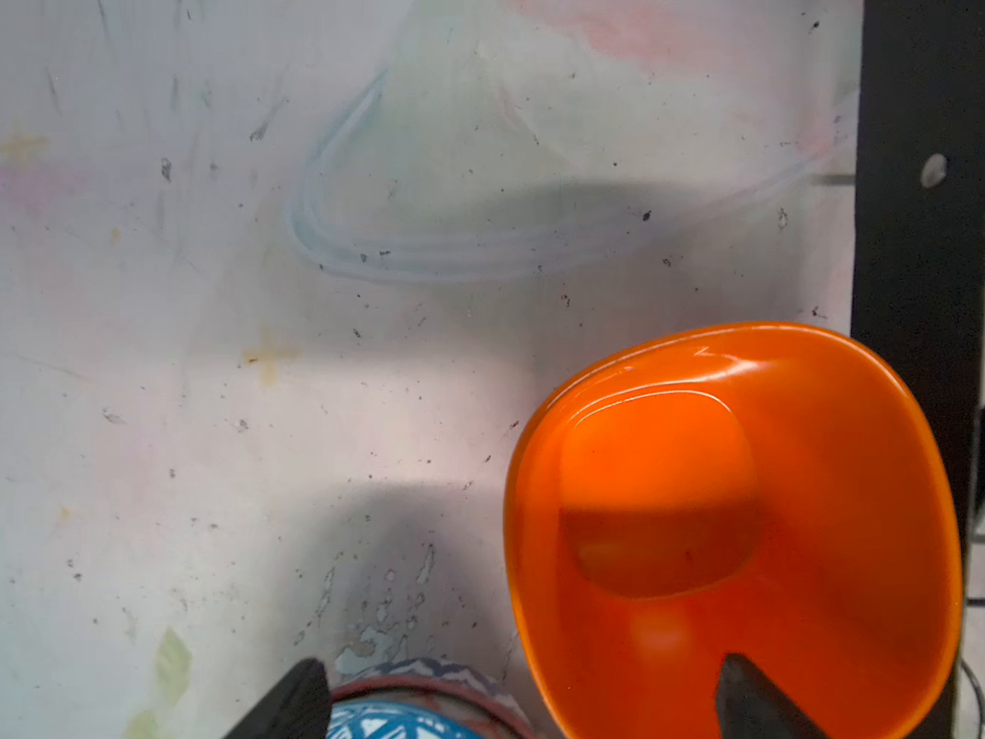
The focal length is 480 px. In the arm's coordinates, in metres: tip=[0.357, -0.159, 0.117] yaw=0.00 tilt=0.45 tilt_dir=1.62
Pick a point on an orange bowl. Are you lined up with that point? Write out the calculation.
Orange bowl: at (730, 506)
Spot straight below the gripper: (522, 593)
Gap right in the picture: about 0.083 m
Gap up in the picture: about 0.004 m
Picture right, in the arm's axes = (cos(yaw), sin(yaw)) = (cos(0.00), sin(0.00)) = (1.000, 0.000)
Picture up, in the arm's axes = (-sin(yaw), cos(yaw)) = (0.000, 1.000)
Move = gap right * picture right + gap up * picture up = 0.083 * (1.000, 0.000) + 0.004 * (0.000, 1.000) = (0.083, 0.004) m
Goal = tip + move = (0.357, -0.159) + (0.083, 0.004) = (0.440, -0.155) m
Length of the move = sqrt(0.083^2 + 0.004^2) = 0.083 m
Lined up (within 0.02 m)? 0.083 >= 0.02, so no
